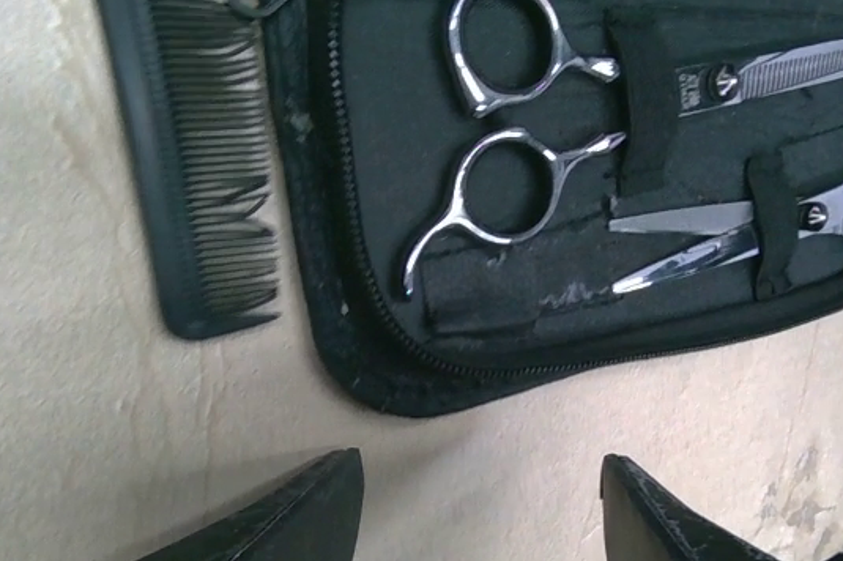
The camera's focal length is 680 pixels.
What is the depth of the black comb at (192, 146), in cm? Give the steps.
Physical span ≈ 2.4 cm
Edges: (131, 159), (267, 131)
Span in pixels = √((267 - 131)² + (159 - 131)²) = 139 px
Depth = focal length · physical span / span in pixels = 680 · 2.4 / 139 = 11.7 cm
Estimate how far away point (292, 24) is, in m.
0.122
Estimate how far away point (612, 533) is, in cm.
13.1
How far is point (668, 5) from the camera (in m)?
0.160
